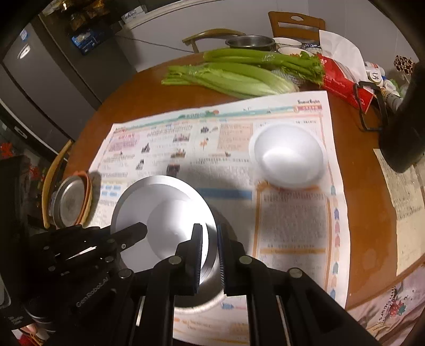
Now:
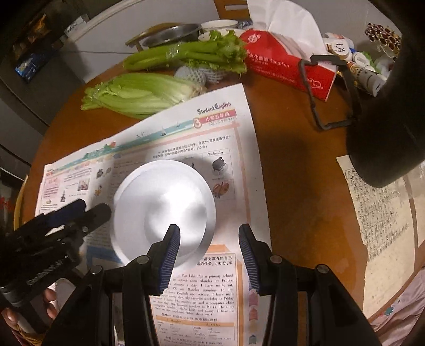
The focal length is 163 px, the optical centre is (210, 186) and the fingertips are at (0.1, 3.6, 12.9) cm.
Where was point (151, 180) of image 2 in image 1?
[284, 133]
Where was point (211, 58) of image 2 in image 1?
[302, 70]
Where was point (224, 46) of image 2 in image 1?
[316, 66]
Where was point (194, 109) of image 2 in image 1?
[295, 99]
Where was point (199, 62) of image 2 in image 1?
[290, 70]
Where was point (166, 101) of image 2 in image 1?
[275, 89]
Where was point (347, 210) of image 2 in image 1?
[381, 181]
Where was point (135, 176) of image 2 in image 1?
[265, 129]
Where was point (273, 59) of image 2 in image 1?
[335, 79]
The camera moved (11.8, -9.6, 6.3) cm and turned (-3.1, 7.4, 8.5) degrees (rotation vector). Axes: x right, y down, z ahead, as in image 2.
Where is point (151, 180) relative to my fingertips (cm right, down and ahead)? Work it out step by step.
In image 1: (284, 133)
Lens distortion: too large to triangulate
Depth by eye ≈ 16.1 cm
Right of the camera ≈ -6.1 cm
Down from the camera ≈ -0.6 cm
Offset = (right, down, depth) - fingertips = (-6.1, -0.6, 16.1) - (0.1, 3.6, 12.9) = (-6.2, -4.2, 3.2) cm
If I closed now, would that point be between the fingertips? no
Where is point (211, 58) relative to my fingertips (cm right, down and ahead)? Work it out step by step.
In image 1: (302, 70)
Lens distortion: too large to triangulate
Depth by eye ≈ 16.9 cm
Right of the camera ≈ 0.1 cm
Down from the camera ≈ -17.1 cm
Offset = (right, down, depth) - fingertips = (0.1, -17.1, 16.9) - (0.1, 3.6, 12.9) = (0.0, -20.7, 4.0) cm
If I closed now, would that point be between the fingertips? no
